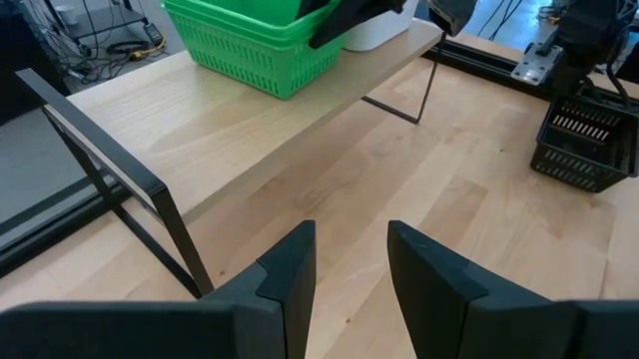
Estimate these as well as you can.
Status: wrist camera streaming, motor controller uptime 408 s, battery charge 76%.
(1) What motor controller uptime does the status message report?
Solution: 408 s
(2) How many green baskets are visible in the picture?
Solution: There is one green basket visible.
(3) Determine the axial distance between the fingertips and the shelf board seen at (221, 115). I need it in centimetres.
Solution: 18.6 centimetres
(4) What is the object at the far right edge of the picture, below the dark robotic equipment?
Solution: It is a black plastic basket with slotted sides.
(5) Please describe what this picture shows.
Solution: The picture shows a wooden work surface with a raised wooden shelf on dark metal legs, baskets and robotic equipment around it, and two dark gripper fingers in the foreground.
(6) Does the shelf board seen at (221, 115) lie left or right of the jaws?
Solution: left
